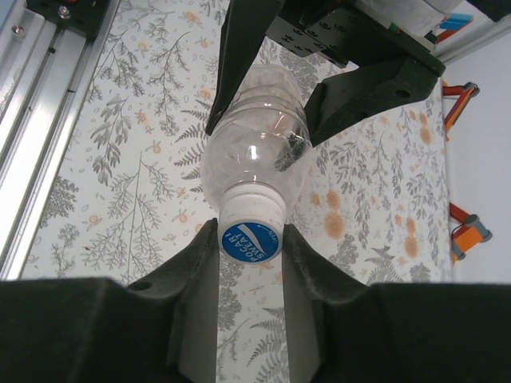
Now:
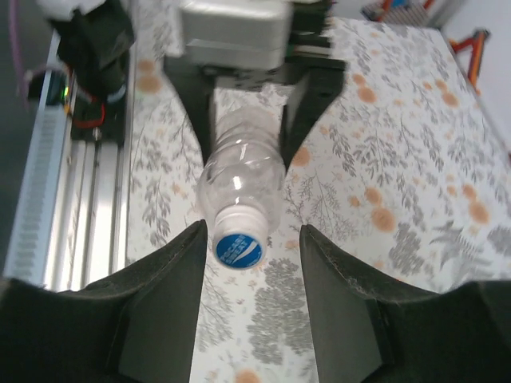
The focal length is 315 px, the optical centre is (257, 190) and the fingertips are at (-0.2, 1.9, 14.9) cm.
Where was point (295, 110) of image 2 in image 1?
[349, 95]
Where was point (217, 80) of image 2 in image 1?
[272, 21]
